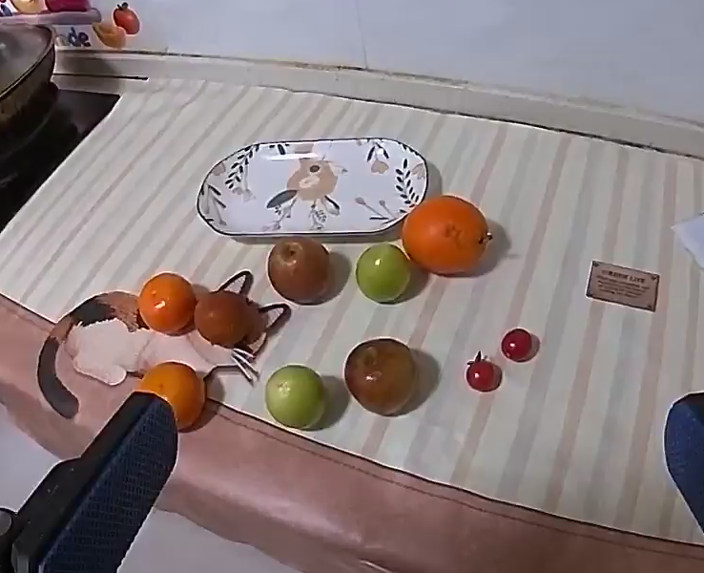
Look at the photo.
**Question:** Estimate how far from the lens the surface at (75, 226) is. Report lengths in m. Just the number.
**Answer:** 0.74

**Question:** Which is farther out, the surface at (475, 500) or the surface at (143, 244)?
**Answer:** surface at (143, 244)

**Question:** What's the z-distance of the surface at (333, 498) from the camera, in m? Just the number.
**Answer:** 0.48

